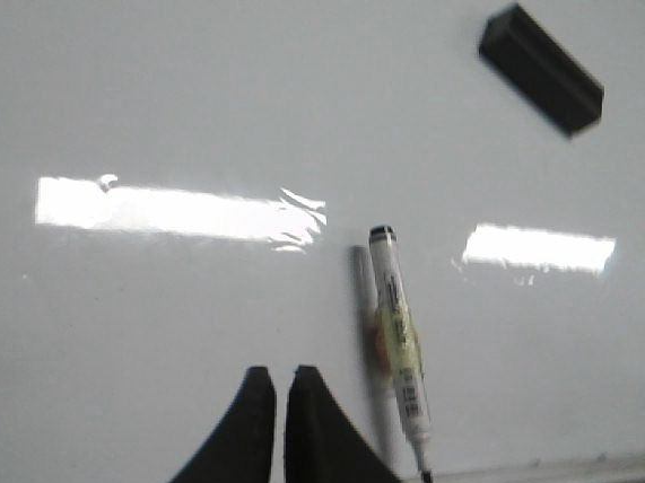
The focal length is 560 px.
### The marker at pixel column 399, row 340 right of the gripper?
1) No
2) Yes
2

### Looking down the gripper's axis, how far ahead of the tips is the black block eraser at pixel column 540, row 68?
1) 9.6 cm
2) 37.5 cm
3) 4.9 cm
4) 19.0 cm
2

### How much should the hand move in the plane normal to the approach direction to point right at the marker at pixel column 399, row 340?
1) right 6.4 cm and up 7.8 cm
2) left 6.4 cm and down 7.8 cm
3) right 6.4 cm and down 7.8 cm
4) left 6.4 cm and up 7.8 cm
3

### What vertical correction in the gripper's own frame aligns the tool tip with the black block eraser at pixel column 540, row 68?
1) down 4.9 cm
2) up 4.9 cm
2

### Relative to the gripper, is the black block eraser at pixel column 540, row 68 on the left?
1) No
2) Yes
1

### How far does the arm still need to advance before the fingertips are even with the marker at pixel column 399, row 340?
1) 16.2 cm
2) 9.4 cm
1

